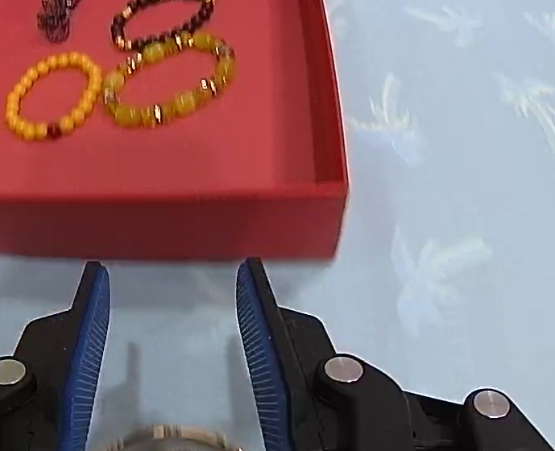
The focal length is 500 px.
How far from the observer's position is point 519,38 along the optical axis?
27.2cm

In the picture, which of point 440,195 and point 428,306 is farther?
point 440,195

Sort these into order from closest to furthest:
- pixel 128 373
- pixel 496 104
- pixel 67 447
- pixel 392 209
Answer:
pixel 67 447
pixel 128 373
pixel 392 209
pixel 496 104

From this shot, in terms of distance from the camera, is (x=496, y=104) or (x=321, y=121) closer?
(x=321, y=121)

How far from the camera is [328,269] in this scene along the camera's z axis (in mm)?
202

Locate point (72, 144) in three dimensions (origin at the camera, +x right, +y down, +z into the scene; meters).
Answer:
(-0.103, -0.040, 0.236)

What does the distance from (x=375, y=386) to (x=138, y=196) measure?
0.11 m

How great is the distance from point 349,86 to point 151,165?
0.359ft

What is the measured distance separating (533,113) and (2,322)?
0.914 ft

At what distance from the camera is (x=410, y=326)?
0.19 metres

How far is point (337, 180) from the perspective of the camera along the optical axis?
169 mm

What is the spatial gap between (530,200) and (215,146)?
0.504ft

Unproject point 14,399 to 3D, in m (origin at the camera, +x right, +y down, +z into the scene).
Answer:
(-0.040, 0.029, 0.068)

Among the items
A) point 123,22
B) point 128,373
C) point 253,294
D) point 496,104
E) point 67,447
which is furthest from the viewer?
point 123,22

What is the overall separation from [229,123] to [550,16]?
0.24 m

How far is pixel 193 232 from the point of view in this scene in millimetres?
180

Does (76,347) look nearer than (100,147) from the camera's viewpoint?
Yes

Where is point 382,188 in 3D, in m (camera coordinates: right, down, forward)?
(0.047, -0.016, 0.220)

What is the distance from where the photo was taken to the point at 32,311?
191 mm

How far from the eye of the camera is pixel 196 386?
0.18 metres

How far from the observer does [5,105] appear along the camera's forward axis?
9.99 inches

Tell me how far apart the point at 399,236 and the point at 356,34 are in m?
0.13

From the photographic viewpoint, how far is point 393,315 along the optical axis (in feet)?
0.63
